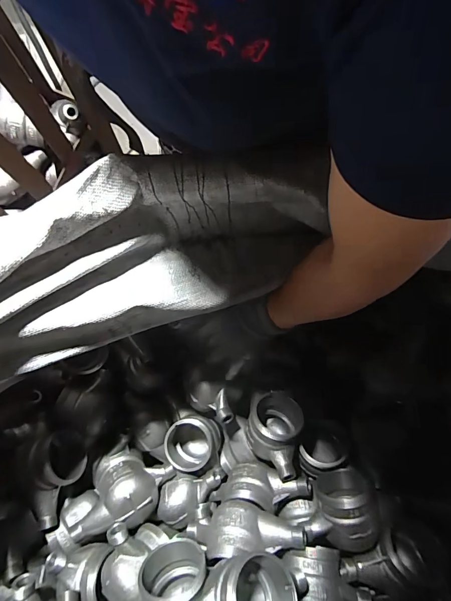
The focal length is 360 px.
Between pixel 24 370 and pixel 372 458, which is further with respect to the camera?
pixel 372 458

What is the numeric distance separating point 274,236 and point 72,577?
1.759 feet

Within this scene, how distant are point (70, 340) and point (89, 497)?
13.25 inches

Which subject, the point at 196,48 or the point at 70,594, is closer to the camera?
the point at 196,48

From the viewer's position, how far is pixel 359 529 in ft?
1.651

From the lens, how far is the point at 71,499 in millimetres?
582

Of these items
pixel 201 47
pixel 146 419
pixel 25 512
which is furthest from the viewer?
pixel 146 419

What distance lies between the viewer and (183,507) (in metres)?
0.569

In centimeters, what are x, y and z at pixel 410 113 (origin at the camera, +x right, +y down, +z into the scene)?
(9.4, -9.5, 18.1)

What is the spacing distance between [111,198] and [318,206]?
0.213 meters

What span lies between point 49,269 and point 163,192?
0.477 feet

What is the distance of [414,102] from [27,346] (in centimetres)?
39.8

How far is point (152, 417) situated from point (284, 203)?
0.456 m

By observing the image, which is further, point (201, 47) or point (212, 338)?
point (212, 338)

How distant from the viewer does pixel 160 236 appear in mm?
432

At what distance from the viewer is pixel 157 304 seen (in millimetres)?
404

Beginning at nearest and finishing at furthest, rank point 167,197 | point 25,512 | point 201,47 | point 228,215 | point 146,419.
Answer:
point 201,47 → point 167,197 → point 228,215 → point 25,512 → point 146,419

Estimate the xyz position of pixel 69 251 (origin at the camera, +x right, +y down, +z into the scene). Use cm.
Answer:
(-16.8, -5.3, 38.6)

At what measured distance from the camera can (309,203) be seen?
0.374 meters

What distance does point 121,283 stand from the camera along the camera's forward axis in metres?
0.411

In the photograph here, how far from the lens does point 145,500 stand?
551 mm

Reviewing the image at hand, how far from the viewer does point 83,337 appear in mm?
412

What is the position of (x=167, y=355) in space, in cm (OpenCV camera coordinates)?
(-11.1, 10.4, 67.8)
